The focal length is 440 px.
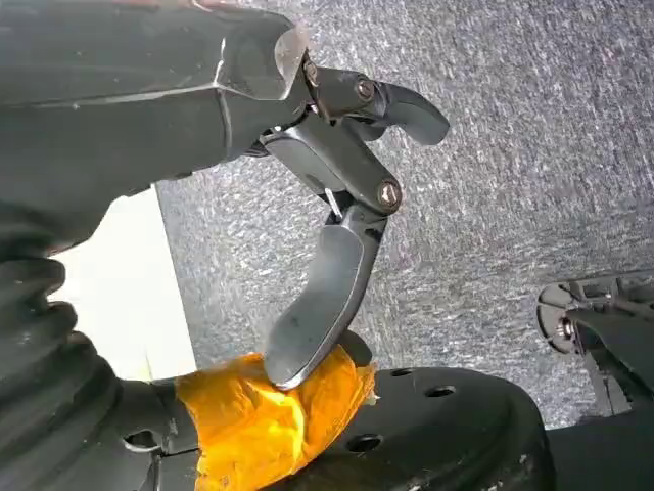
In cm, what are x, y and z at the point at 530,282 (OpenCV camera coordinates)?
(28.9, 5.3, 59.4)

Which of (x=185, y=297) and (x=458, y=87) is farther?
(x=185, y=297)

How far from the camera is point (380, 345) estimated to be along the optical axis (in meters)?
0.815

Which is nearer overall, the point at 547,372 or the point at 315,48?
the point at 547,372

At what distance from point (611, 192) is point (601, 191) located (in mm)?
12

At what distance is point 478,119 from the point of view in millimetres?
613

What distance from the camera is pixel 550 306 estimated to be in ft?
1.859

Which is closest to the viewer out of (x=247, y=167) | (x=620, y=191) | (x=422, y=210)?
(x=620, y=191)

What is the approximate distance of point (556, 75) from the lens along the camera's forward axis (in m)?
0.531

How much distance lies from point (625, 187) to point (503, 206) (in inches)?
6.21

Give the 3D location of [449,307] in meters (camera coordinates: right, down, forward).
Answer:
(0.199, 0.101, 0.697)

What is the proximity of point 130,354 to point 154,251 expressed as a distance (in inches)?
11.10

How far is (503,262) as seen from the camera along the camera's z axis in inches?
24.40

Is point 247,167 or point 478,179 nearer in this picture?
point 478,179

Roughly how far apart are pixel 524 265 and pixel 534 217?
0.071 meters

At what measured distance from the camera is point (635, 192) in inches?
19.14

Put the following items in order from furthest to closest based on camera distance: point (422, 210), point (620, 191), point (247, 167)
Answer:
point (247, 167) > point (422, 210) > point (620, 191)

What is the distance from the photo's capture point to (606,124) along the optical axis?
0.498 m

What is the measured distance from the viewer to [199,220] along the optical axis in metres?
1.179

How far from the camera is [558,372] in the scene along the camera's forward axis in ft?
1.910

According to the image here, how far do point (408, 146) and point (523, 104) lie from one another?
0.195m

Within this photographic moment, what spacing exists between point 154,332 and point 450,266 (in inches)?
34.51

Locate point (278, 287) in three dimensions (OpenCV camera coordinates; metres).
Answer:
(-0.105, 0.094, 0.990)
